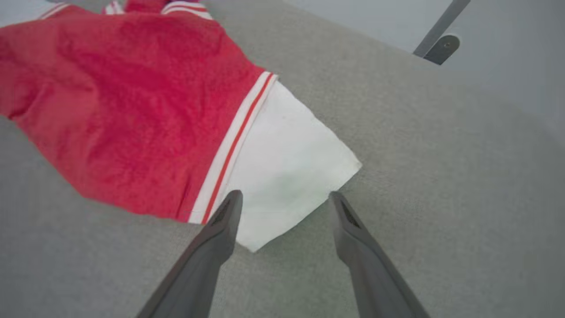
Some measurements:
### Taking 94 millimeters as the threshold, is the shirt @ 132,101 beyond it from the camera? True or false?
true

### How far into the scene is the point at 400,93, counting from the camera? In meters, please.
0.256

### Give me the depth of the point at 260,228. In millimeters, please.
190

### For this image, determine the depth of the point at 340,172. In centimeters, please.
21.0

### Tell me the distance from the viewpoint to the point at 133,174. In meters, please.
0.169

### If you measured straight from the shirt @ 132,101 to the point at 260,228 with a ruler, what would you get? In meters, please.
0.149

